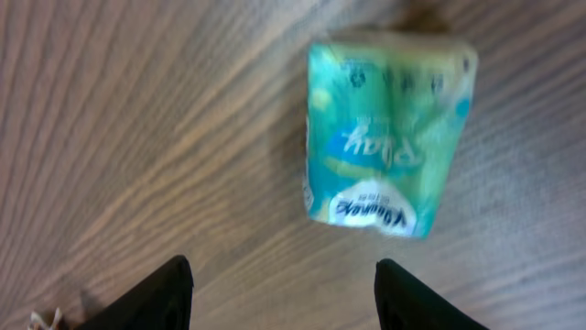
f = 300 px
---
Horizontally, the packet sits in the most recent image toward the right.
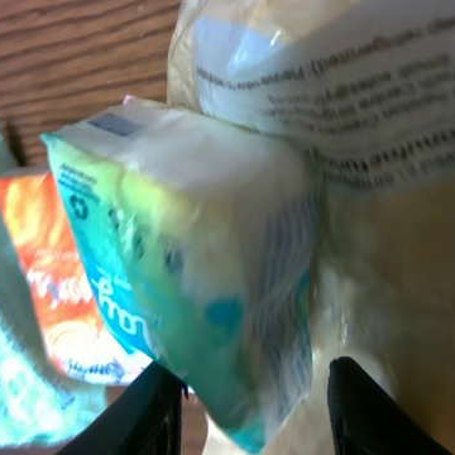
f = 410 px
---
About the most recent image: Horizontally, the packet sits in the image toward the left.
